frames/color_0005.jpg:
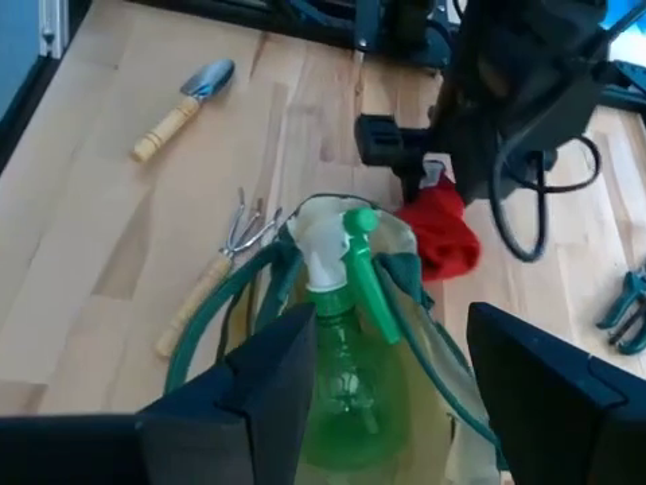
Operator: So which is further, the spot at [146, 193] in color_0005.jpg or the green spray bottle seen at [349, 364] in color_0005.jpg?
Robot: the spot at [146, 193] in color_0005.jpg
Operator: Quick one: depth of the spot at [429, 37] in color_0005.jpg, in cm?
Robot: 54.0 cm
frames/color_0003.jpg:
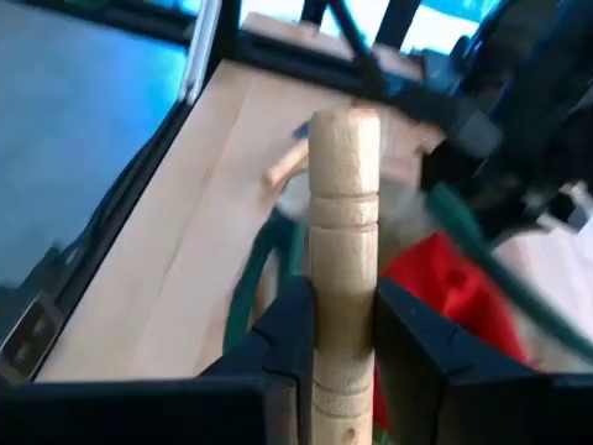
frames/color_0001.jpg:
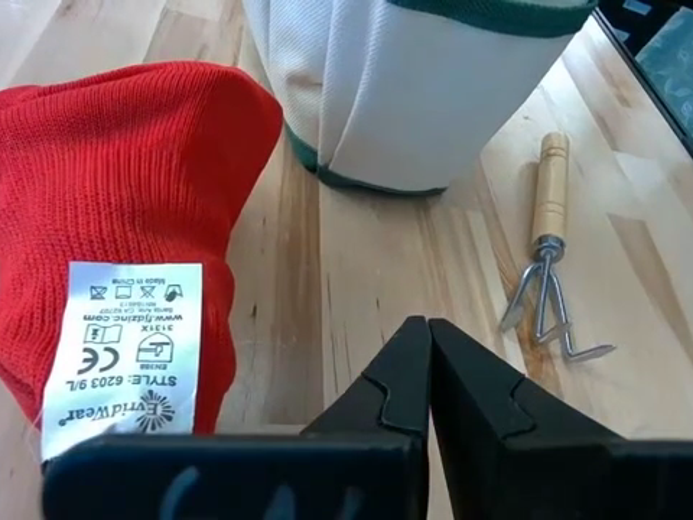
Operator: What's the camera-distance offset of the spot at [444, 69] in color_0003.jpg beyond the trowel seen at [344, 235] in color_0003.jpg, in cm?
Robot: 53.1 cm
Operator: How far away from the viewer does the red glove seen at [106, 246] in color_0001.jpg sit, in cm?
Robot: 11.3 cm
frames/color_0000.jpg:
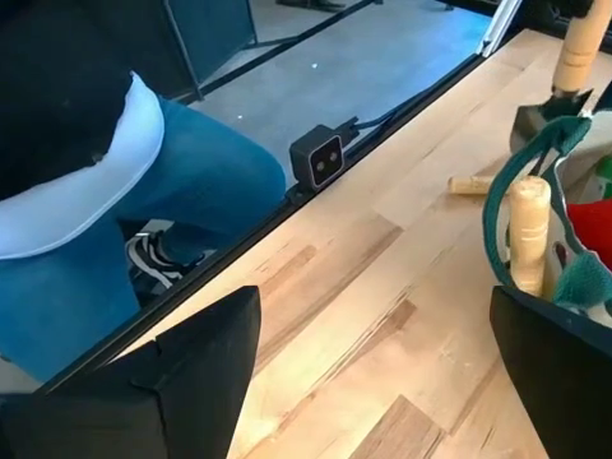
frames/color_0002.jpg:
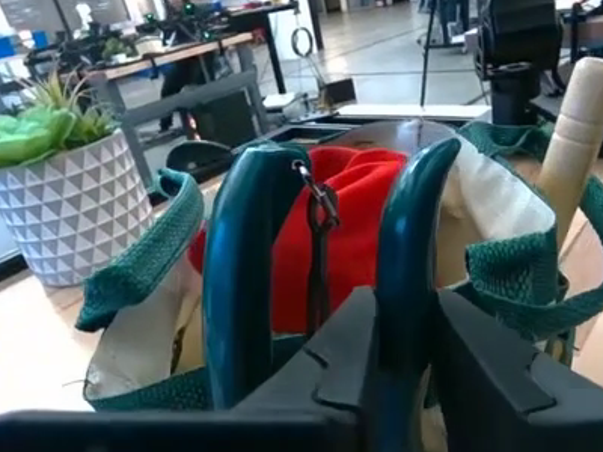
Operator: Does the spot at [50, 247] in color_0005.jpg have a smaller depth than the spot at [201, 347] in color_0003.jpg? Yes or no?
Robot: no
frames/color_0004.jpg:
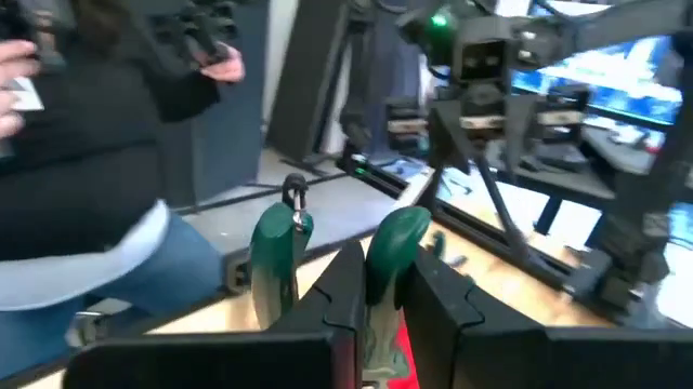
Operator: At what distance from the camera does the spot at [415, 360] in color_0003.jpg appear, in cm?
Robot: 6.8 cm
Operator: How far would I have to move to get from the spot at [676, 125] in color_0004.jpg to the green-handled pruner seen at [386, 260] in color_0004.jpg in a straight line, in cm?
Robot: 55.7 cm
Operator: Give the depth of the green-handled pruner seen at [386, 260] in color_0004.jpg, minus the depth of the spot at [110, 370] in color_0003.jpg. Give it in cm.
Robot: -18.4 cm
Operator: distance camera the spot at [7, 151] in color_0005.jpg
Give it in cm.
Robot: 40.6 cm
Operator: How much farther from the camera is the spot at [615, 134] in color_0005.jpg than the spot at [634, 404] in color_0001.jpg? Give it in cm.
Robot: 35.6 cm
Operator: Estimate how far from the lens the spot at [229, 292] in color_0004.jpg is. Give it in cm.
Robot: 46.1 cm
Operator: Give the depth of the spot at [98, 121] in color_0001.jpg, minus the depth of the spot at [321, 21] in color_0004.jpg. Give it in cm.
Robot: -251.7 cm
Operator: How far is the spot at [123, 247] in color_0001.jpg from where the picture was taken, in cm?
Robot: 11.4 cm
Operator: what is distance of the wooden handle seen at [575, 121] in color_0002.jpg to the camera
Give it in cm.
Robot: 17.6 cm
